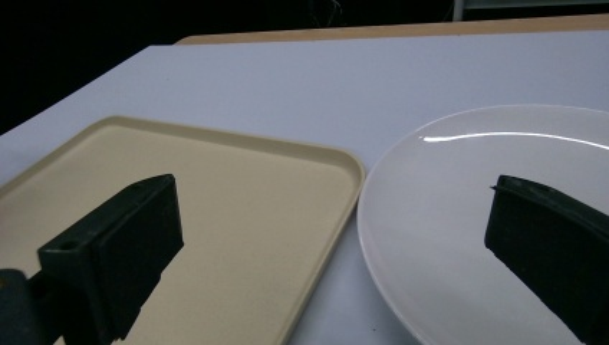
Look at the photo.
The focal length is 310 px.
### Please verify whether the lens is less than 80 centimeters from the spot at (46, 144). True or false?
True

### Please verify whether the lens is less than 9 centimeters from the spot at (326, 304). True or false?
False

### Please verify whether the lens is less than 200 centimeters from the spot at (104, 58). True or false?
True

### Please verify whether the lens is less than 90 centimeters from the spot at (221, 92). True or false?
True

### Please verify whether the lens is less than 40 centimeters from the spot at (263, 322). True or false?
True

